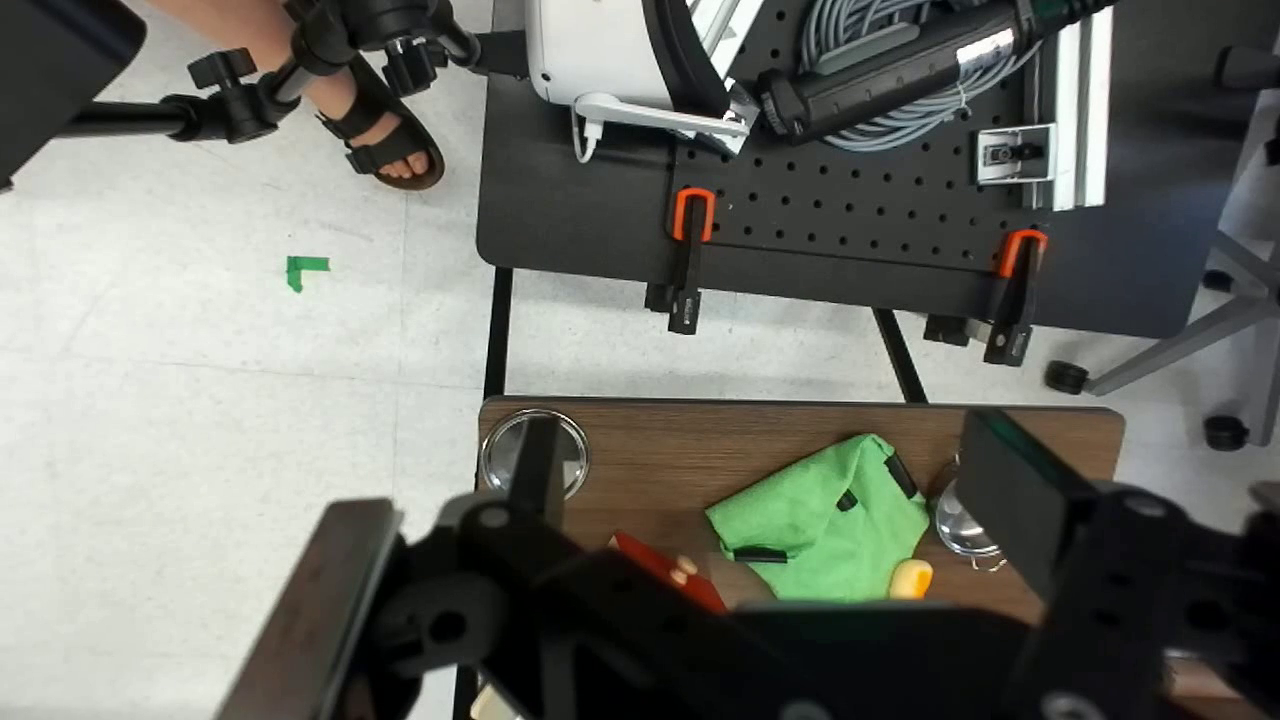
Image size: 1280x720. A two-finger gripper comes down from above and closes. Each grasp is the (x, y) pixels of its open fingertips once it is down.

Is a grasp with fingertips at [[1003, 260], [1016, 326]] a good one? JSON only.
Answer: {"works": false, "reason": "too_narrow"}

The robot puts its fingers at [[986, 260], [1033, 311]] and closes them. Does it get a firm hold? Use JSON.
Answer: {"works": false, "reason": "slips"}

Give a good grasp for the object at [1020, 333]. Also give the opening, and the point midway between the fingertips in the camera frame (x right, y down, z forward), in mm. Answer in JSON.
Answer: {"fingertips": [[966, 302], [1046, 311]], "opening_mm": 68, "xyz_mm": [298, -45, 599]}

